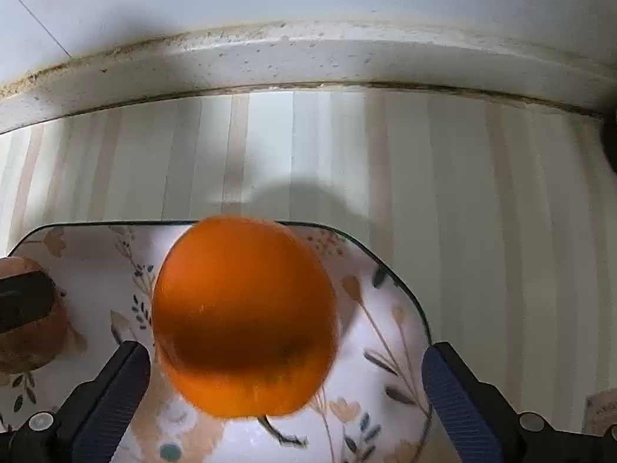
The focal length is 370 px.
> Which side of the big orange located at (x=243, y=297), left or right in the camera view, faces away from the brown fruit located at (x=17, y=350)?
Right.
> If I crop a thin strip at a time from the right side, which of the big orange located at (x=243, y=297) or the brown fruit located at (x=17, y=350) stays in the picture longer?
The brown fruit.
